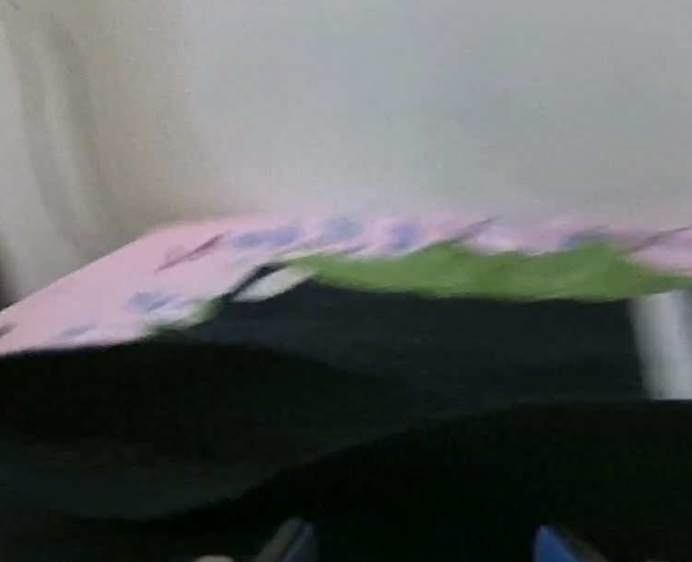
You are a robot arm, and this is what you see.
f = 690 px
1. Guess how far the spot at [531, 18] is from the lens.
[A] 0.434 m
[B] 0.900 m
A
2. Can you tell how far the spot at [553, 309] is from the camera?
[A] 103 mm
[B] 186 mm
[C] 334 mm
C
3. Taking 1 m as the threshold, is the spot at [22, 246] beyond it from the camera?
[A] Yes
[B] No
B
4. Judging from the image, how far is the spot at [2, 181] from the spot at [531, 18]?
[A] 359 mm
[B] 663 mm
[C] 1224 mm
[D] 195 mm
B
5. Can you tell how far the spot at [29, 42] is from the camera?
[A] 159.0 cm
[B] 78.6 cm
B
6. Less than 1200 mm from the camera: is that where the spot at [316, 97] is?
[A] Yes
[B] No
A
